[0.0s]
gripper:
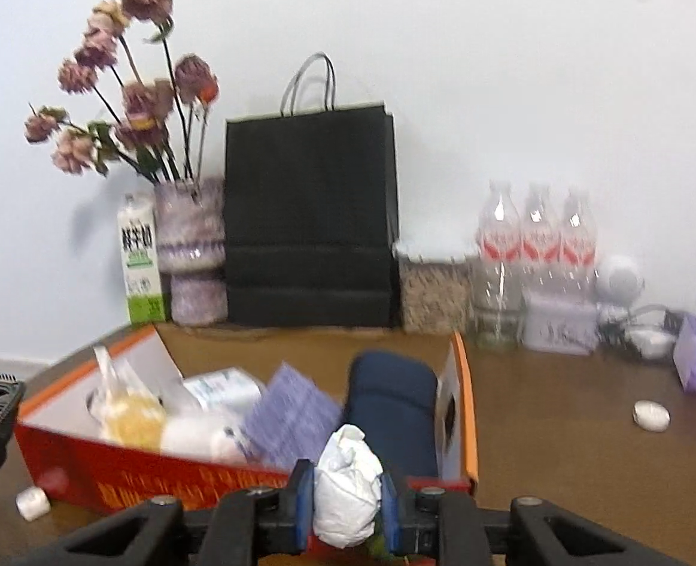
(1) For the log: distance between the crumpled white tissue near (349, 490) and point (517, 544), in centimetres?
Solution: about 5.0 cm
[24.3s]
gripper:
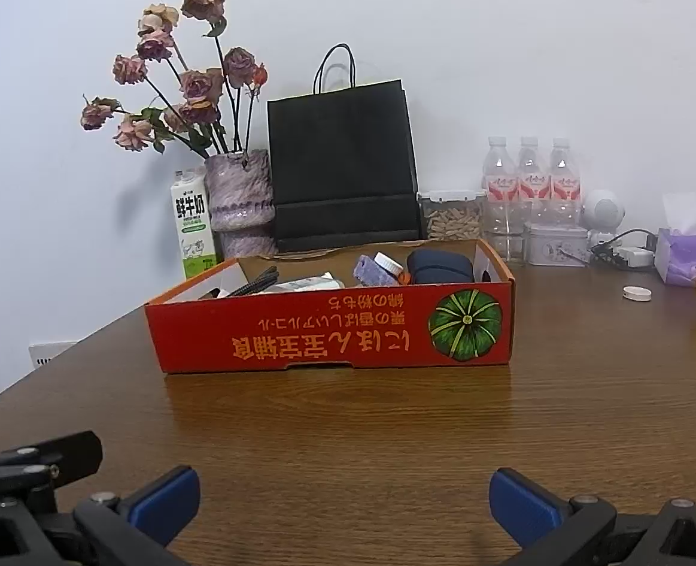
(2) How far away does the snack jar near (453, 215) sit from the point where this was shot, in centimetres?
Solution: about 74.0 cm
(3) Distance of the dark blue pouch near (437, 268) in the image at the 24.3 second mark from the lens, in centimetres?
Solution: about 44.3 cm
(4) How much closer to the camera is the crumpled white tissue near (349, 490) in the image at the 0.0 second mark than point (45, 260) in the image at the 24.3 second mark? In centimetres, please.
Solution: 98.9 cm
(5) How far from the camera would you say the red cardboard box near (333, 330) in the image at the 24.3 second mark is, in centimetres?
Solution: about 36.2 cm
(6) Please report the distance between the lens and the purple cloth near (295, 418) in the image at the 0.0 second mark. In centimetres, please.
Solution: about 27.9 cm
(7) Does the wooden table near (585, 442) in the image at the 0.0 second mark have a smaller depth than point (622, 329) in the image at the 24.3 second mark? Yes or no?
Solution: yes
